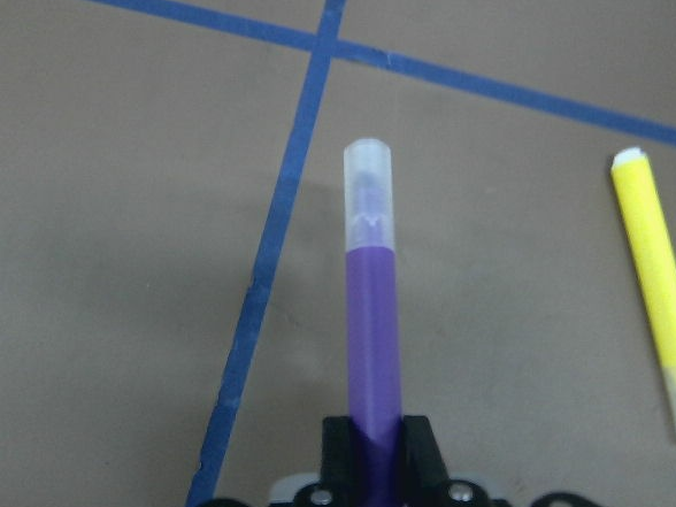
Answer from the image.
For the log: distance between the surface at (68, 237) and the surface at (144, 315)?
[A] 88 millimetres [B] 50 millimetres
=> [B]
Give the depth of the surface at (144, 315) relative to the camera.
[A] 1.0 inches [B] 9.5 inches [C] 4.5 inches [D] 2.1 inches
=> [B]
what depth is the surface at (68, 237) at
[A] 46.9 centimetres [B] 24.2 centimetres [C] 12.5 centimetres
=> [B]
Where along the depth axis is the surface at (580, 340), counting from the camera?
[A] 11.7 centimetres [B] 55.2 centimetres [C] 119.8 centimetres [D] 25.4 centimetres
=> [D]
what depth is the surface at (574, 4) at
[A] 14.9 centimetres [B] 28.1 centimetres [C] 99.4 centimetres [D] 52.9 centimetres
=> [B]
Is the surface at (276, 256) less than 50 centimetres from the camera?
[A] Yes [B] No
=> [A]
